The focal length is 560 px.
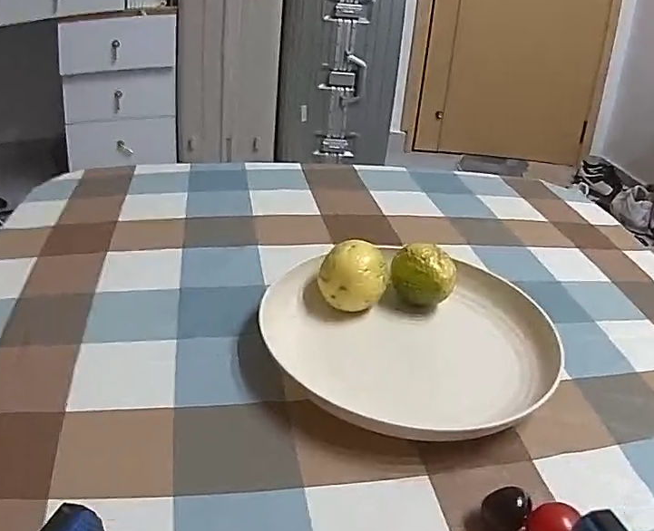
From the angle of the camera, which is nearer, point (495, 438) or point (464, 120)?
point (495, 438)

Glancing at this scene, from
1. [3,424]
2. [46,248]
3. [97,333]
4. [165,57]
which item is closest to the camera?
[3,424]

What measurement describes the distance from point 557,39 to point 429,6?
686 millimetres

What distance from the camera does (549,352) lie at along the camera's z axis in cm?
39.8

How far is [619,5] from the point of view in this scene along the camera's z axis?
2422 millimetres

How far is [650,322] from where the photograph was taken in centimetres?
49.6

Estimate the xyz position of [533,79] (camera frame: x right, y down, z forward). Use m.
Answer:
(1.022, -0.968, 2.579)

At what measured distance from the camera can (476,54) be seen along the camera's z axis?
2.492m

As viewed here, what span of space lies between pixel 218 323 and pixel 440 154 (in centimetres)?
242.5

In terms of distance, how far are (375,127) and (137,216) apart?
1481 millimetres

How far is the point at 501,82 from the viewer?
8.437 ft

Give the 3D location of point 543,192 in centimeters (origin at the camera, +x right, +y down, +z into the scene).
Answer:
(31.7, -11.5, 77.9)

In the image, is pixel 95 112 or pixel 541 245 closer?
pixel 541 245

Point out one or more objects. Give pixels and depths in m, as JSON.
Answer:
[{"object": "checked tablecloth", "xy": [205, 433], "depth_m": 0.328}, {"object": "cream plate", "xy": [423, 379], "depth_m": 0.387}]

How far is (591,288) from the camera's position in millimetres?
542

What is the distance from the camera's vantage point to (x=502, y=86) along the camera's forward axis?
8.467ft

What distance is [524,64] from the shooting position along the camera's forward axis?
8.325 feet

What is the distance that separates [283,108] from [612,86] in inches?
74.72
